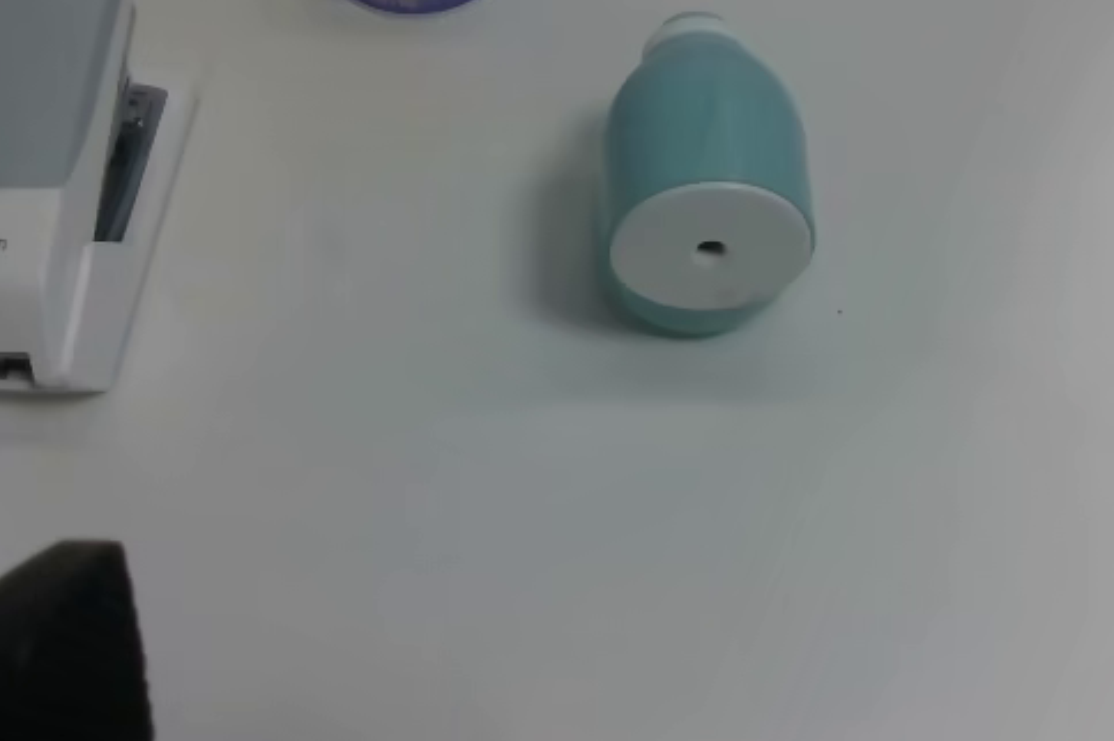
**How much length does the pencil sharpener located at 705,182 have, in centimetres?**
That's around 10.2 cm.

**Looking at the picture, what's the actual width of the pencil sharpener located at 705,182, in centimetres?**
Looks like 5.9 cm.

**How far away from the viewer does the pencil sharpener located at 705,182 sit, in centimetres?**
I'd say 37.1 cm.

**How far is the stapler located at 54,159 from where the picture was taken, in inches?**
It's roughly 15.3 in from the lens.

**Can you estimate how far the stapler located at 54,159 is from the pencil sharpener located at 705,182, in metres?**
It comes to 0.182 m.

